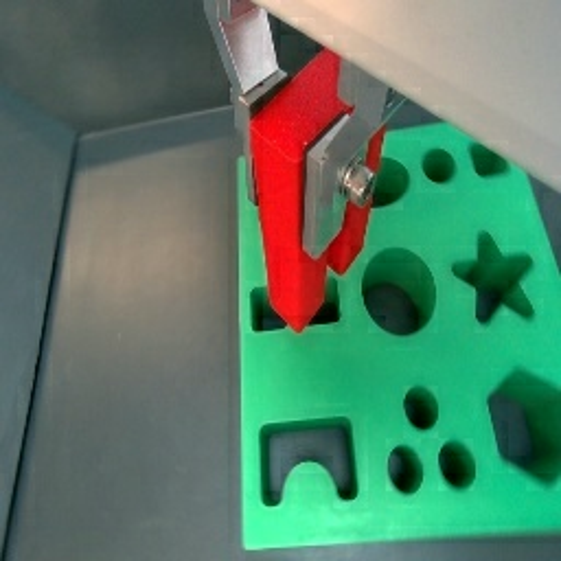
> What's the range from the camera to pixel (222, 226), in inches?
About 13.4 in.
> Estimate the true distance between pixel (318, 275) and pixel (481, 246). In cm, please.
About 16.3 cm.
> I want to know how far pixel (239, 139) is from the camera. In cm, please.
About 37.1 cm.
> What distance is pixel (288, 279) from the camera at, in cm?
About 16.7 cm.
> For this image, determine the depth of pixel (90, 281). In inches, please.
About 13.3 in.
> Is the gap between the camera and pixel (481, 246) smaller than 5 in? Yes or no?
No.
